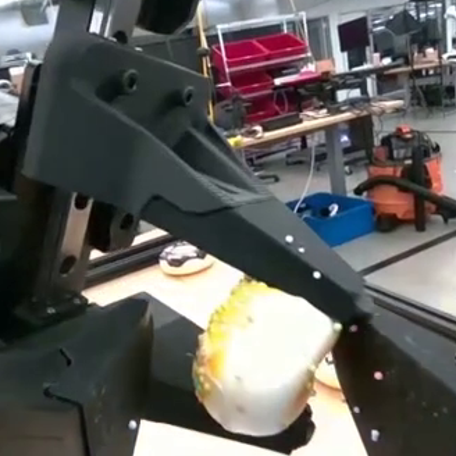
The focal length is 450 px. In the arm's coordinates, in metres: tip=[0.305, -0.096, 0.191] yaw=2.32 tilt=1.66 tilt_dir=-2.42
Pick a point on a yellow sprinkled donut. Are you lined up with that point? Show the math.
Yellow sprinkled donut: pixel (259, 357)
Going straight down, the gripper lands at: (242, 309)
Gap right in the picture ≈ 0.001 m
Gap up in the picture ≈ -0.022 m
Picture right, in the arm's axes = (cos(yaw), sin(yaw)) = (cos(2.32), sin(2.32)) = (-0.681, 0.732)
Picture up, in the arm's axes = (-sin(yaw), cos(yaw)) = (-0.732, -0.681)
Move = gap right × picture right + gap up × picture up = 0.001 × (-0.681, 0.732) + (-0.022) × (-0.732, -0.681) = (0.015, 0.016) m
New position = tip + move = (0.305, -0.096) + (0.015, 0.016) = (0.320, -0.080) m
Distance to move = √(0.015² + 0.016²) = 0.022 m
Lined up (within 0.02 m)? 0.022 ≥ 0.02, so no
